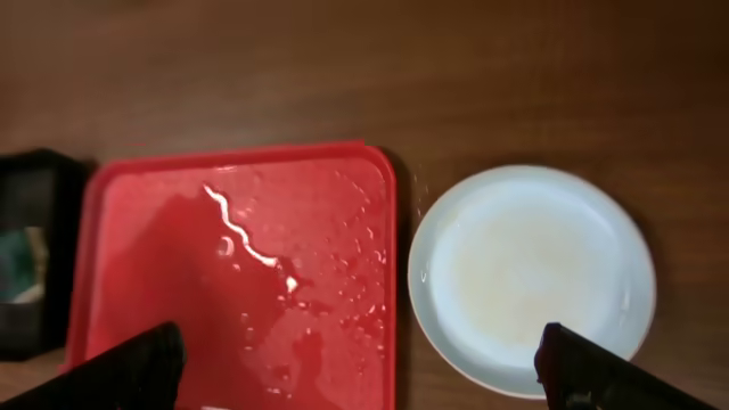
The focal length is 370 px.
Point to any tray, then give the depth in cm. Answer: 238,273, 40cm
